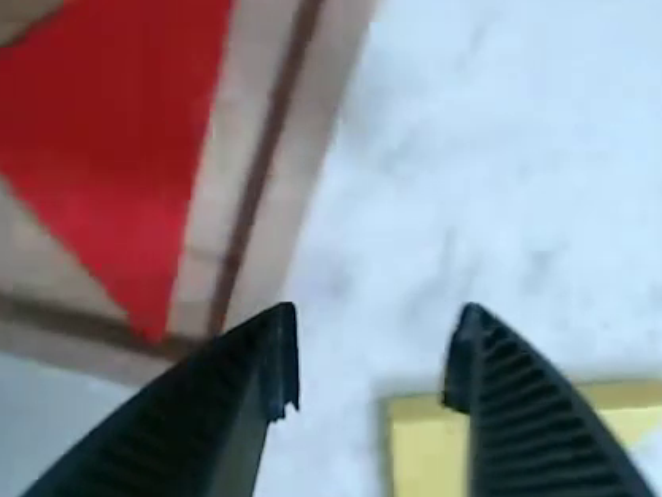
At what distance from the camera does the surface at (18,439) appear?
184mm
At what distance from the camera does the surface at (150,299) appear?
158mm
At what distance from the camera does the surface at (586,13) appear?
134mm
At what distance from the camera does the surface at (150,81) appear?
134mm
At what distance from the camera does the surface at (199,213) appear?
155mm
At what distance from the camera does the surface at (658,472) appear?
184mm
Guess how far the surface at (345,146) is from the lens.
147mm
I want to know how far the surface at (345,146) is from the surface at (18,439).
114mm
